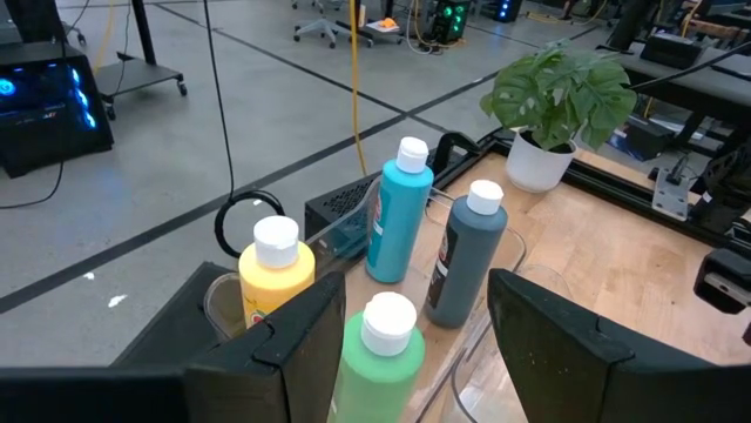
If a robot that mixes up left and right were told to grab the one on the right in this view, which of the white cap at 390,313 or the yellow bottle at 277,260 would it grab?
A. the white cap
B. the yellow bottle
B. the yellow bottle
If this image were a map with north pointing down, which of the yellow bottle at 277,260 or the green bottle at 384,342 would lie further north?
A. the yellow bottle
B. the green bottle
B. the green bottle
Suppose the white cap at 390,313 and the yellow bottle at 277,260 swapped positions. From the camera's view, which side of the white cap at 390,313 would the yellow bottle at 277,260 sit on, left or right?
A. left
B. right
B. right
